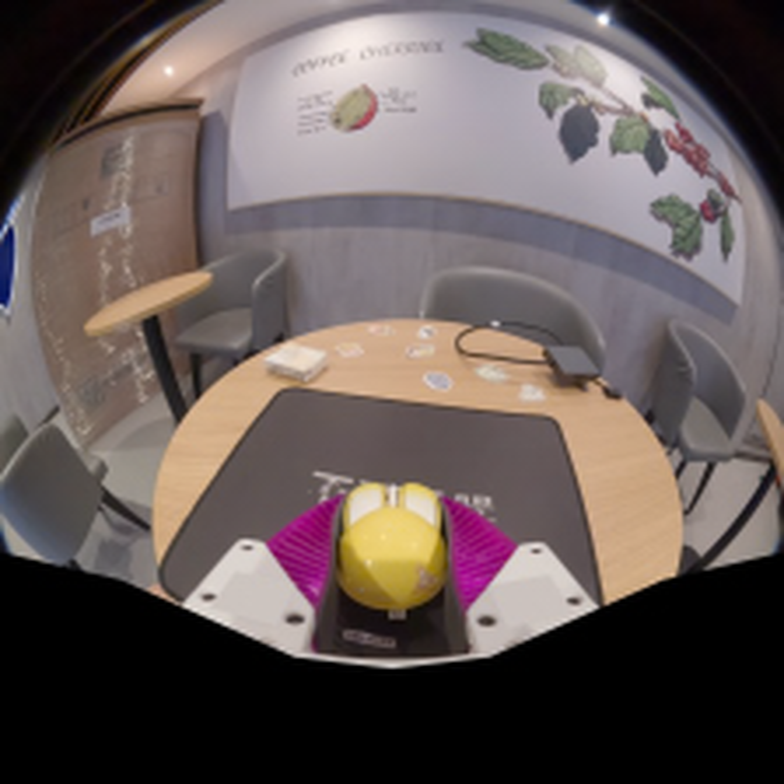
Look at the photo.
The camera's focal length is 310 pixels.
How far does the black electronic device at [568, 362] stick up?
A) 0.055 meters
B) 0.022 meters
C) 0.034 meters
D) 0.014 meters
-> C
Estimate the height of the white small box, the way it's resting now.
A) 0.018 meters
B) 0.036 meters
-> A
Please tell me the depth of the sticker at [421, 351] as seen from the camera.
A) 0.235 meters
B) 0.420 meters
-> B
